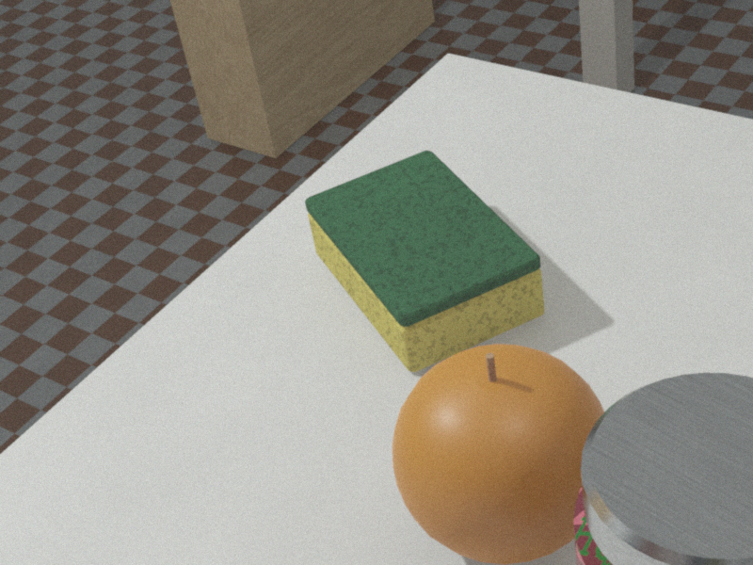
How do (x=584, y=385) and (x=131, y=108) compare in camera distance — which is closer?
(x=584, y=385)

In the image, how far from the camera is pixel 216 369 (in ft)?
1.72

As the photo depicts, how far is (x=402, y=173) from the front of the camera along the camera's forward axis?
556mm

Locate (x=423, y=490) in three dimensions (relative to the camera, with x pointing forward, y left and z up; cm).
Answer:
(39.9, -1.4, -6.4)

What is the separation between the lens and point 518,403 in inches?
15.49

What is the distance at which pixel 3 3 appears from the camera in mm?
2947

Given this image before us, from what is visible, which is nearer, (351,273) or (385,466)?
(385,466)

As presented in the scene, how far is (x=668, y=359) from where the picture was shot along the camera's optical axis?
49.0 centimetres

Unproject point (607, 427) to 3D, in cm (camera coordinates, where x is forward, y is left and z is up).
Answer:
(28.3, -5.0, -3.2)

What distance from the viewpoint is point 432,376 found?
414 mm

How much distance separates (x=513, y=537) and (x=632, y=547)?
0.14 meters

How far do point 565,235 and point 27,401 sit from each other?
1.47 meters

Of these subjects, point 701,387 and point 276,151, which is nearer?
point 701,387

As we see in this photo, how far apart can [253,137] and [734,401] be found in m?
2.04

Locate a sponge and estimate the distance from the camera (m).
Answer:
(425, 259), 0.508 m

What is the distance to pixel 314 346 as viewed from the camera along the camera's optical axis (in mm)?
525

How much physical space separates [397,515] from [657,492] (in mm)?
194

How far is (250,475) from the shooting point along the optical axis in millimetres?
475
